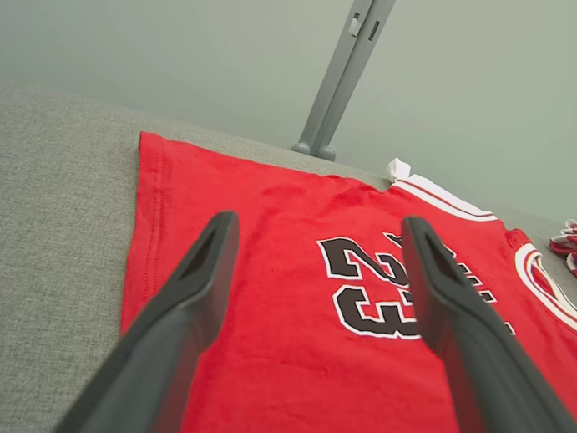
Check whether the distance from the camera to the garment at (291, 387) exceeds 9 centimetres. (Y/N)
Y
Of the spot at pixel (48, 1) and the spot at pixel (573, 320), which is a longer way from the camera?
The spot at pixel (48, 1) is further.
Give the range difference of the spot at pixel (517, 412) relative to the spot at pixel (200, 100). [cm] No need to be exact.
Just about -66 centimetres.
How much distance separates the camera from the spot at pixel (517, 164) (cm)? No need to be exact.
Depth: 91 centimetres.
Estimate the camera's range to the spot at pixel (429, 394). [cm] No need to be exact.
Estimated at 24 centimetres.
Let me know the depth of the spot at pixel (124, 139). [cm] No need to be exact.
About 36 centimetres from the camera.
